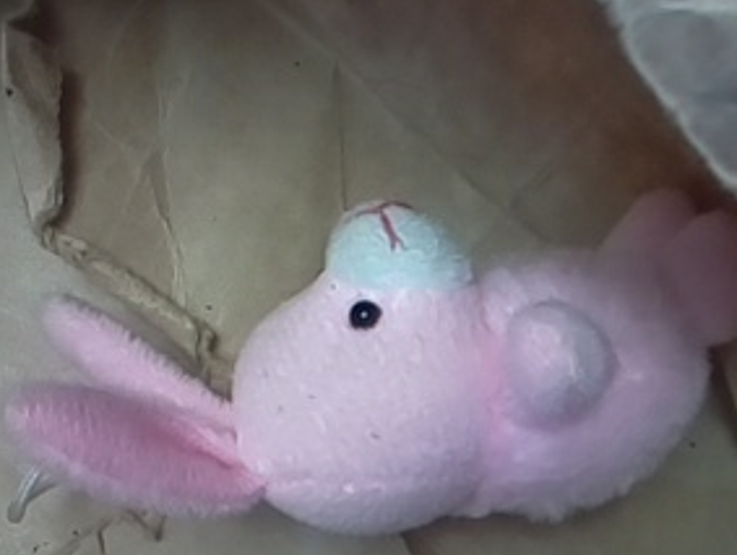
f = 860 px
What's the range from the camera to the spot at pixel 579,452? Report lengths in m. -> Roughly 0.104 m.
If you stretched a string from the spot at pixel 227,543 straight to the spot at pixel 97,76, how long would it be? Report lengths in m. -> Roughly 0.073 m.
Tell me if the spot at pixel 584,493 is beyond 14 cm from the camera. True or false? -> False.
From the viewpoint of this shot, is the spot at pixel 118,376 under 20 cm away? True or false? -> True.
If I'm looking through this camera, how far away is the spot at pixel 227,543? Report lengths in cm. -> Roughly 13.2 cm.
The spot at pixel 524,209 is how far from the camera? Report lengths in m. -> Roughly 0.149 m.
